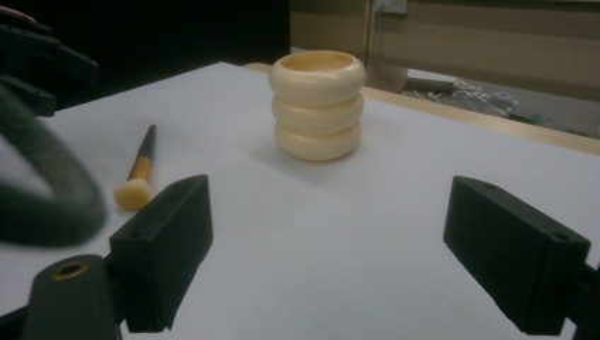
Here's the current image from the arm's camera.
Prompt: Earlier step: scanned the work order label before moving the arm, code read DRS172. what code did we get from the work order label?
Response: The work order label code was DRS172.

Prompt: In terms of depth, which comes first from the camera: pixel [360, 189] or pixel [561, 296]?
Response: Pixel [561, 296]

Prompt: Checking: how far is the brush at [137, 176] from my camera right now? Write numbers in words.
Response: Thirty-one centimetres

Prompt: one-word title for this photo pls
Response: Tabletop

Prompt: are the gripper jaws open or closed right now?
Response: The gripper is open.

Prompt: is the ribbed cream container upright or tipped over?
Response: Standing upright

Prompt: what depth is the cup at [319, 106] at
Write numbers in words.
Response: Thirty centimetres

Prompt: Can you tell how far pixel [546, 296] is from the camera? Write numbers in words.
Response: Seven centimetres

